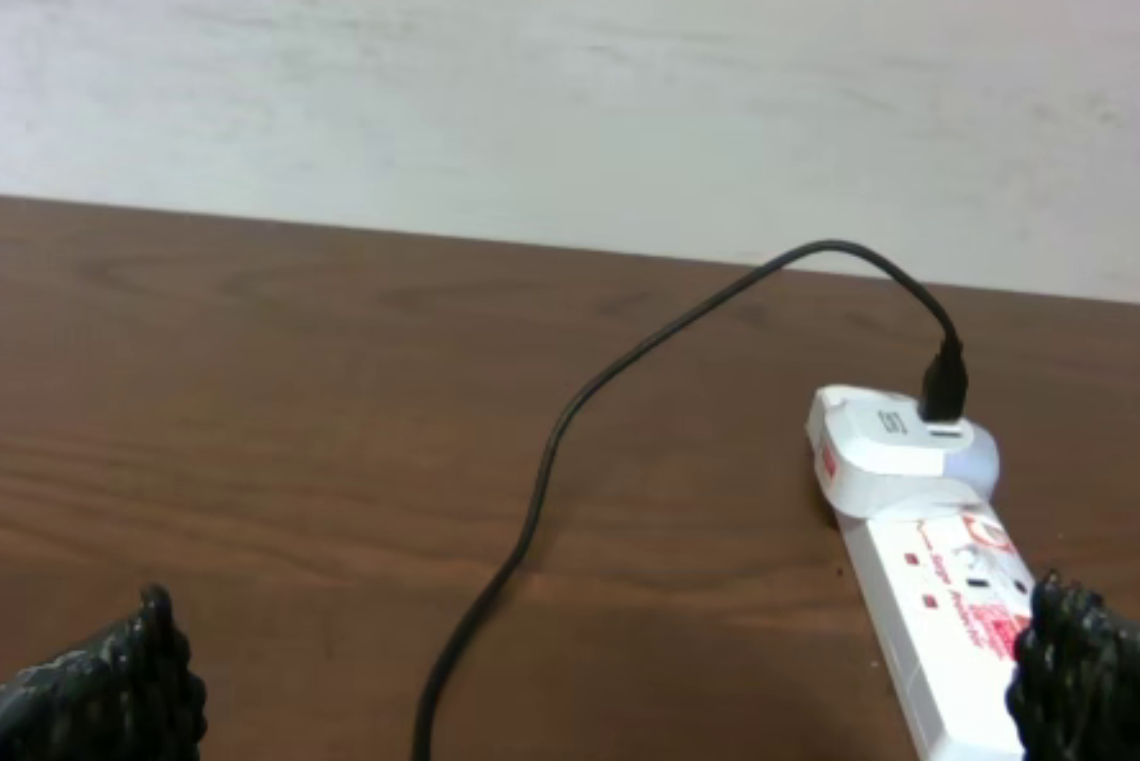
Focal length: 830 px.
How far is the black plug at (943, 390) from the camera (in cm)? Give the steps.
Physical size ≈ 3.5 cm
Endpoints: (938, 421), (952, 340)
Size in the image = sqrt((952 - 938)^2 + (421 - 340)^2) = 82 px
Depth = focal length * physical size / size in the image = 830 * 3.5 / 82 = 35.4 cm
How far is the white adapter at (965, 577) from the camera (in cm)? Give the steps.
Physical size ≈ 6.2 cm
Endpoints: (867, 604), (1020, 563)
Size in the image = sqrt((1020 - 867)^2 + (604 - 563)^2) = 158 px
Depth = focal length * physical size / size in the image = 830 * 6.2 / 158 = 32.6 cm
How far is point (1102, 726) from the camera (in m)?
0.076
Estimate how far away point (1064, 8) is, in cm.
52.3
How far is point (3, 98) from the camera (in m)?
0.568
